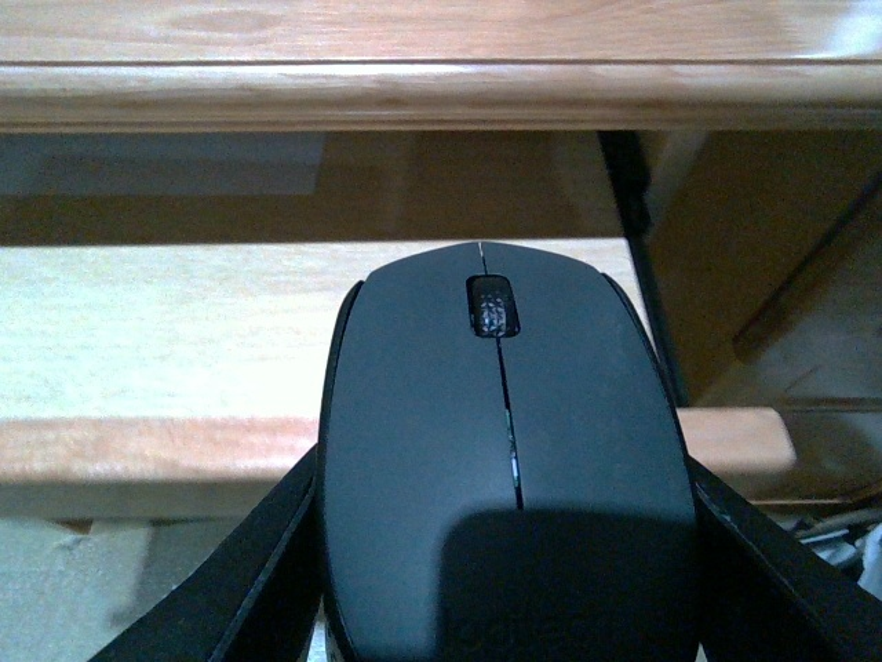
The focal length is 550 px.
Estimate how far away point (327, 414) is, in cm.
8.6
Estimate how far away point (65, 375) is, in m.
0.200
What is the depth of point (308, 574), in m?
0.080
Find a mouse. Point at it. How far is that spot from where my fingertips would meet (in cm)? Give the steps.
Where the fingertips would meet: at (484, 461), depth ≈ 10.0 cm
Mouse: at (503, 493), depth ≈ 7.6 cm
Ahead = object depth − fingertip depth = 7.6 − 10.0 = -2.4 cm
Right of the fingertips ≈ 0.1 cm
Down from the fingertips ≈ -0.1 cm
Distance = √(ahead² + right² + down²) = √((-2.4)² + 0.1² + (-0.1)²) = 2.4 cm
